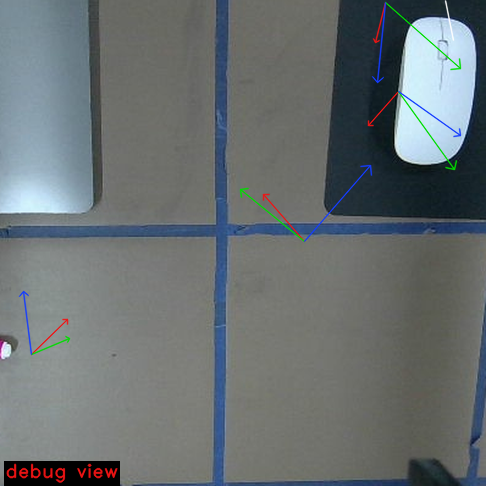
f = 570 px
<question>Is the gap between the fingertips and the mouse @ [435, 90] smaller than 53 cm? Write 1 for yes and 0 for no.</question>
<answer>1</answer>
